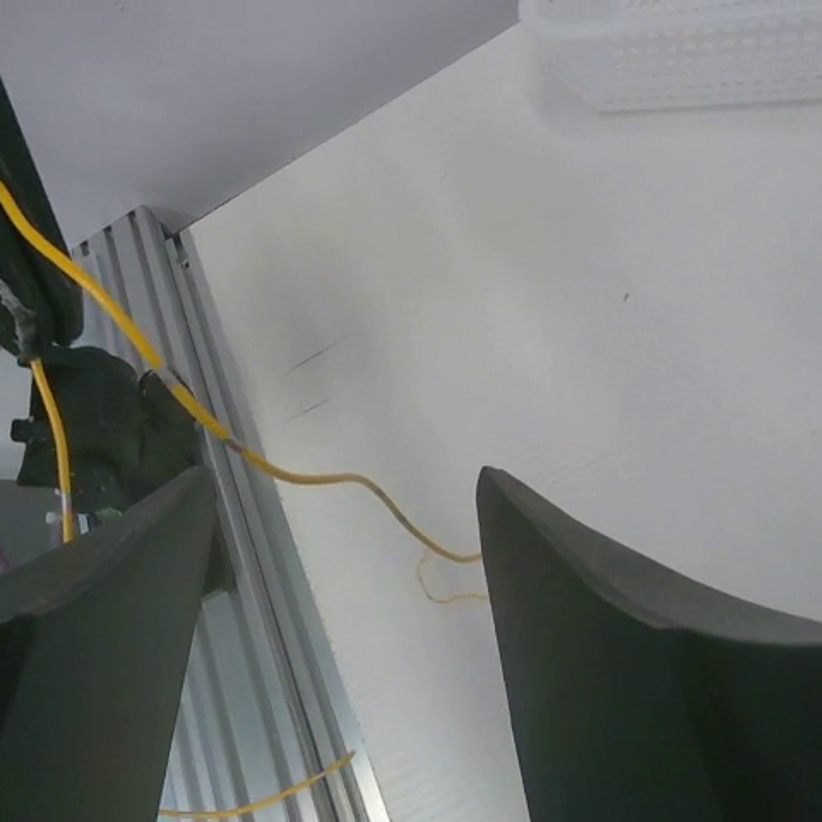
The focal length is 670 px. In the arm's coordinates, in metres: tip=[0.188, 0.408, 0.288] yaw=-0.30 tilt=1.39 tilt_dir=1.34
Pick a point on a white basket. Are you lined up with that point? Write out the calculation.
White basket: pixel (631, 55)
Where the gripper would land if lowered vertically: (520, 667)
Gap right in the picture ≈ 0.129 m
Gap up in the picture ≈ 0.361 m
Picture right, in the arm's axes = (cos(yaw), sin(yaw)) = (cos(-0.30), sin(-0.30)) = (0.955, -0.296)
Picture up, in the arm's axes = (-sin(yaw), cos(yaw)) = (0.296, 0.955)
Move = gap right × picture right + gap up × picture up = 0.129 × (0.955, -0.296) + 0.361 × (0.296, 0.955) = (0.230, 0.307) m
Goal = tip + move = (0.188, 0.408) + (0.230, 0.307) = (0.418, 0.715) m
Distance to move = √(0.230² + 0.307²) = 0.384 m
Lined up (within 0.02 m)? 0.384 ≥ 0.02, so no
